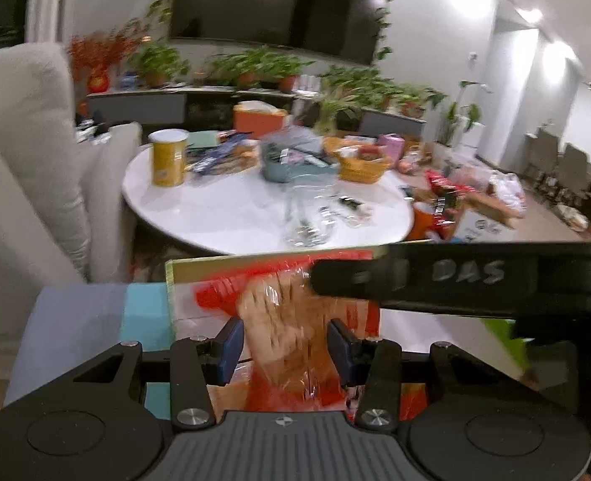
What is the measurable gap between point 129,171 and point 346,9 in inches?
84.64

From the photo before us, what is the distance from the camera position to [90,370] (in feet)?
0.232

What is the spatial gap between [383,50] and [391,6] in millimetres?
422

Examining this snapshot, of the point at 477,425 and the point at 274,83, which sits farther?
the point at 274,83

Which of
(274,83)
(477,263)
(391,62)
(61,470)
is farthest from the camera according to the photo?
(391,62)

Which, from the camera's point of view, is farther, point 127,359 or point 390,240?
point 390,240

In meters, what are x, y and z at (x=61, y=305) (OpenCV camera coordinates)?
(-0.221, 0.060, 0.233)

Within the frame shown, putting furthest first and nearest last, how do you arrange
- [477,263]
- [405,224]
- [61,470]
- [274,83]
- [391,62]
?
[391,62] > [274,83] > [405,224] > [477,263] > [61,470]

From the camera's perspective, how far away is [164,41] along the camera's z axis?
66.52 inches

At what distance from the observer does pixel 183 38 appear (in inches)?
67.37

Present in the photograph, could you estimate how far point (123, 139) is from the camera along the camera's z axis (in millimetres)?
654

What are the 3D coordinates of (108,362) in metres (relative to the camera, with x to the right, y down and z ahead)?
(-0.056, 0.036, 0.077)

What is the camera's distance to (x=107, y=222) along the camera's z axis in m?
0.497

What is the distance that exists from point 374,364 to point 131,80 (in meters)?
2.246

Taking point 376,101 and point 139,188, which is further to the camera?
point 376,101

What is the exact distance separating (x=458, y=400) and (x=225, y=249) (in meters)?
0.480

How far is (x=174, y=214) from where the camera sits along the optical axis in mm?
576

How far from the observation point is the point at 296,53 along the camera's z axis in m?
2.025

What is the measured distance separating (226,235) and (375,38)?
2376mm

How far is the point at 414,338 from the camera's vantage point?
29.1cm

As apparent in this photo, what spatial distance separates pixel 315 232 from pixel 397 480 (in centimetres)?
56.2

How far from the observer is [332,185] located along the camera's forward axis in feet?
2.544

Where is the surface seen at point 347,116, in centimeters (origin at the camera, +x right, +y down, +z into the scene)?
(40.5, -95.1, 227.7)
